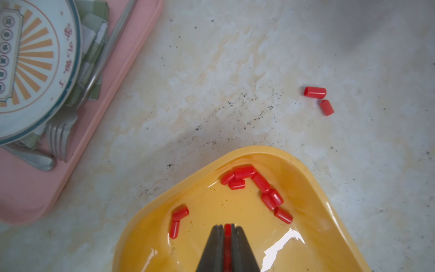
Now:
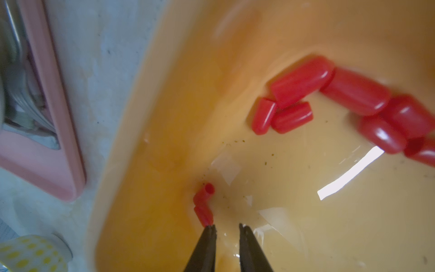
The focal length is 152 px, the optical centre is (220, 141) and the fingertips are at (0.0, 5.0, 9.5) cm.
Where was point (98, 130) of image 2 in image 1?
[104, 166]
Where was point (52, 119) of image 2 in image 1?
[71, 144]
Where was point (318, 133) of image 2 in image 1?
[246, 195]
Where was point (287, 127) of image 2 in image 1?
[234, 187]
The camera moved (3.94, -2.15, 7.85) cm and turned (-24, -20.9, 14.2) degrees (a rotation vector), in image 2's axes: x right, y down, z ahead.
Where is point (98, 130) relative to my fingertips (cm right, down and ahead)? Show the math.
Same point in image 1: (104, 166)
Lens distortion: small
Corrected for the turn = (104, 166) rotated by (24, 20.9, -14.2) degrees = (176, 120)
Shift in x = 176 - 98 = 78 px
Pixels from centre = 176 - 220 = -44 px
Depth = (focal length × move right - pixels from centre × move ahead) / shift = (152 × 3.94 - (-44) × 7.85) / 78 = (598.88 - (-345.4)) / 78 = 944.28 / 78 = 12.1 cm
Right of the camera = (x - centre x) × depth / focal length = (98 - 220) × 12.1 / 152 = -9.7 cm
Down from the camera = (y - centre y) × depth / focal length = (130 - 141) × 12.1 / 152 = -0.9 cm
From the fingertips = (right, down, depth) - fingertips = (-9.7, -0.9, 12.1) - (0.0, 5.0, 9.5) = (-9.7, -5.9, 2.6) cm
Would the fingertips close on that exact spot? no
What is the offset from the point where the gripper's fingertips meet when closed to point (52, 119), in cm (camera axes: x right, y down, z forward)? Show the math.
Same point in image 1: (71, 144)
Lens distortion: small
Corrected for the turn = (71, 144) rotated by (24, 20.9, -14.2) degrees = (148, 109)
Shift in x = 148 - 52 = 96 px
Pixels from centre = 148 - 220 = -72 px
Depth = (focal length × move right - pixels from centre × move ahead) / shift = (152 × 3.94 - (-72) × 7.85) / 96 = (598.88 - (-565.2)) / 96 = 1164.08 / 96 = 12.1 cm
Right of the camera = (x - centre x) × depth / focal length = (52 - 220) × 12.1 / 152 = -13.4 cm
Down from the camera = (y - centre y) × depth / focal length = (119 - 141) × 12.1 / 152 = -1.8 cm
From the fingertips = (right, down, depth) - fingertips = (-13.4, -1.8, 12.1) - (0.0, 5.0, 9.5) = (-13.4, -6.8, 2.6) cm
Would the fingertips close on that exact spot? no
